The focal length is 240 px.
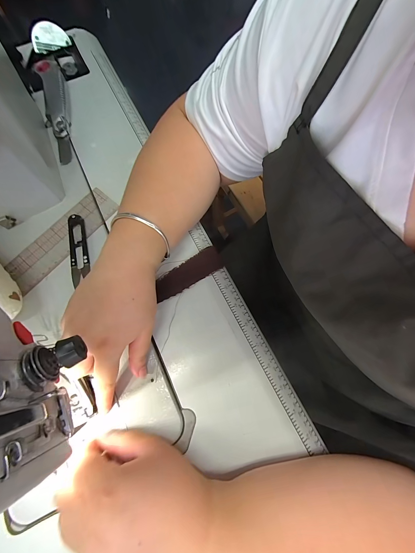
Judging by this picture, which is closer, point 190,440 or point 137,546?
point 137,546

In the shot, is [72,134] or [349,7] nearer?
[349,7]

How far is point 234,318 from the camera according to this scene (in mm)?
278

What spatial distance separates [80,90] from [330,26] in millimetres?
412

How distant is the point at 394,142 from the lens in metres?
0.165

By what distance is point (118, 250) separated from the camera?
0.221 m

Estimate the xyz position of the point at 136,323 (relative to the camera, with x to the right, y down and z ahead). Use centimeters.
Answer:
(-6.6, 4.4, 22.1)

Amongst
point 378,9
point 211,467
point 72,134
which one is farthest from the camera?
point 72,134

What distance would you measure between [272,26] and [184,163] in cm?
12.9

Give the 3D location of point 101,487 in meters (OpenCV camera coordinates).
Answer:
(-0.076, 0.152, 0.169)

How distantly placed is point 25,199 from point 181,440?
0.336 m

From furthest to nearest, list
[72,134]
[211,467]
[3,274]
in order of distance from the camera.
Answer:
[72,134] → [3,274] → [211,467]

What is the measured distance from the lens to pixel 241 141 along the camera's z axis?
26.2 centimetres

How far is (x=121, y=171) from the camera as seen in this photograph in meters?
0.351

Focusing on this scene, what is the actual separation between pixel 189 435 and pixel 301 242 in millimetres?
220

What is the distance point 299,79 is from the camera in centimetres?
18.1

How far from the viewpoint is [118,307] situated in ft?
0.687

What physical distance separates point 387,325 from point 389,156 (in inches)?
4.78

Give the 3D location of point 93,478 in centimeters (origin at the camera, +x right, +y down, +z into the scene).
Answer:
(-8.4, 15.0, 17.5)

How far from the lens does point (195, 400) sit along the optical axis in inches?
9.71

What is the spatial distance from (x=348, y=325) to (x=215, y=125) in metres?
0.239

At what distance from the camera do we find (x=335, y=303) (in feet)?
0.683

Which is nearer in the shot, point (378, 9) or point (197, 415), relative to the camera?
point (378, 9)
